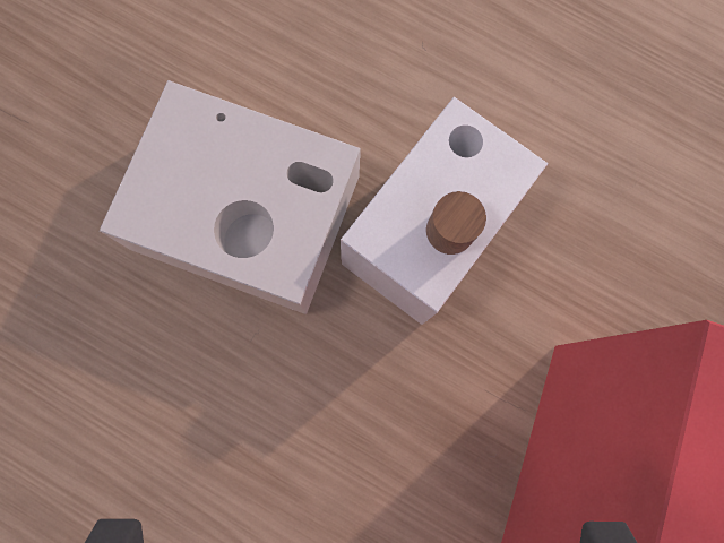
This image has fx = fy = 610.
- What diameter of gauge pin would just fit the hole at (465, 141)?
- Approximately 1.5 centimetres
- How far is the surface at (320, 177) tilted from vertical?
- Approximately 0 degrees
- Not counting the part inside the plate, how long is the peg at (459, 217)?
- Approximately 2.2 centimetres
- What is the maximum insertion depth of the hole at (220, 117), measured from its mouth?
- Approximately 0.6 centimetres
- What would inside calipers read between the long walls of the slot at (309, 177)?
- Approximately 1.1 centimetres
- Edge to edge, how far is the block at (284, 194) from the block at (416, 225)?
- Approximately 0.8 centimetres
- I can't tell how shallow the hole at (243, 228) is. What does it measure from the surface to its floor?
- Approximately 2.4 centimetres
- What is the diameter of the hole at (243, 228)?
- Approximately 2.7 centimetres
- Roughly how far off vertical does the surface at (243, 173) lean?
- Approximately 90 degrees
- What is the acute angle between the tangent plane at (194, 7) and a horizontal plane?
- Approximately 0 degrees
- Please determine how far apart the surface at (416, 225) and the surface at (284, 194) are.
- Approximately 6.3 centimetres
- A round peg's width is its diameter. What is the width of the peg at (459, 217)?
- Approximately 2.1 centimetres
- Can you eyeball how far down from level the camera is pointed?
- Approximately 80 degrees
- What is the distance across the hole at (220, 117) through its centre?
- Approximately 0.4 centimetres
